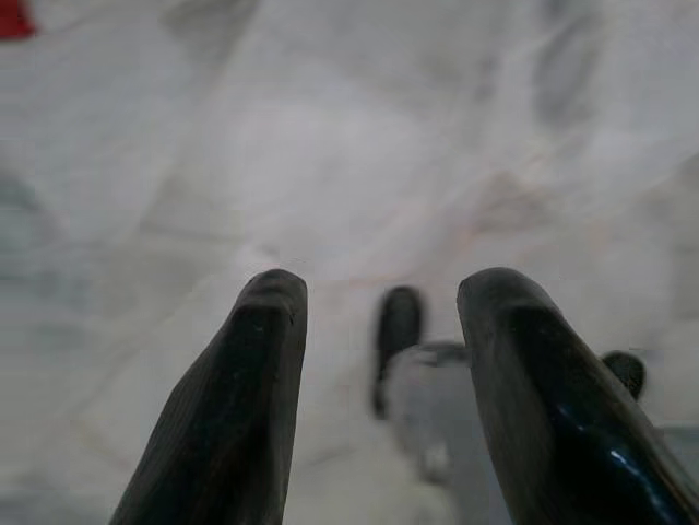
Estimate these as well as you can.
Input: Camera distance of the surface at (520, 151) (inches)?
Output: 24.5 inches
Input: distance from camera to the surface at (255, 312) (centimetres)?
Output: 7.3 centimetres
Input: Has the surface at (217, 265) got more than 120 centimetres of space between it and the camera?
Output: no
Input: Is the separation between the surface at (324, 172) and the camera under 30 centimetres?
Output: no
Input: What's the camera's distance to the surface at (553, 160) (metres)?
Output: 0.625 metres
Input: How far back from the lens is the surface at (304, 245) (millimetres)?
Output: 617 millimetres
